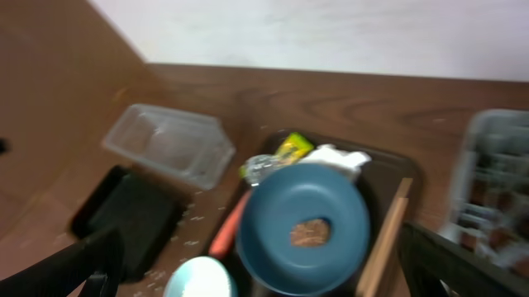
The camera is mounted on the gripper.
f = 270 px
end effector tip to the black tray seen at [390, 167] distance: 0.411 m
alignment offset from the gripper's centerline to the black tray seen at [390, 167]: 0.212 m right and 0.146 m down
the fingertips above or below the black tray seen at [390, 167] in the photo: below
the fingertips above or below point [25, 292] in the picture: above
